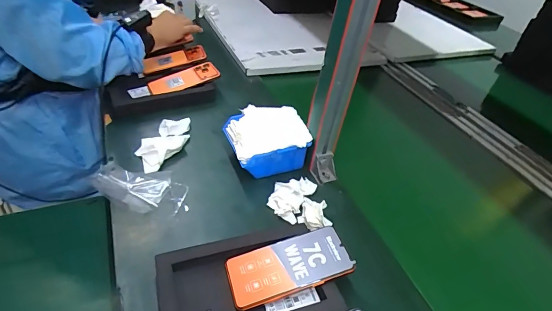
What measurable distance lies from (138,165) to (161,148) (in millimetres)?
54

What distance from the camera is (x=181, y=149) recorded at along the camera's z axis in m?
0.67

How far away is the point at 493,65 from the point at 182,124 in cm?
104.0

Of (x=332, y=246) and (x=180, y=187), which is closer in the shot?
(x=332, y=246)

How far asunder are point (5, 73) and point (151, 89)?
0.899 ft

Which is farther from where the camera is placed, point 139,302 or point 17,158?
point 17,158

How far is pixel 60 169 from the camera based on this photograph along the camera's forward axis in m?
0.82

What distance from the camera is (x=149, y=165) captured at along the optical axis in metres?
0.62

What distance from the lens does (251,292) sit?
0.45 metres

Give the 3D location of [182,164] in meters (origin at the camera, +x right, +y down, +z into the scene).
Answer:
(-0.174, 0.016, 0.647)

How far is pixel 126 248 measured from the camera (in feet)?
1.67

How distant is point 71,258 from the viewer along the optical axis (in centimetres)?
69.1

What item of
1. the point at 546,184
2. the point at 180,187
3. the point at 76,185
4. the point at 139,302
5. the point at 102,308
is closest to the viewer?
the point at 139,302

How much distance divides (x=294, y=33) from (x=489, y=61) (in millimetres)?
658

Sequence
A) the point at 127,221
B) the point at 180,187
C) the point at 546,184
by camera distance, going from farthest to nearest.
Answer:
the point at 546,184 → the point at 180,187 → the point at 127,221

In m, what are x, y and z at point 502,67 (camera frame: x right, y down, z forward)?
(0.736, -0.288, 1.154)

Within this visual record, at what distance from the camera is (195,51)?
2.836 ft

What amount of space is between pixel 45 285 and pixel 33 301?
0.106 ft

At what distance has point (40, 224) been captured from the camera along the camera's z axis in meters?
0.73

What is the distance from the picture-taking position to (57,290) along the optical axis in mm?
668

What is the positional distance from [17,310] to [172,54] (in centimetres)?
62.0

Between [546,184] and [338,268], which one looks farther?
[546,184]

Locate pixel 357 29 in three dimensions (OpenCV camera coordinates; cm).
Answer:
(11.6, -17.9, 49.8)
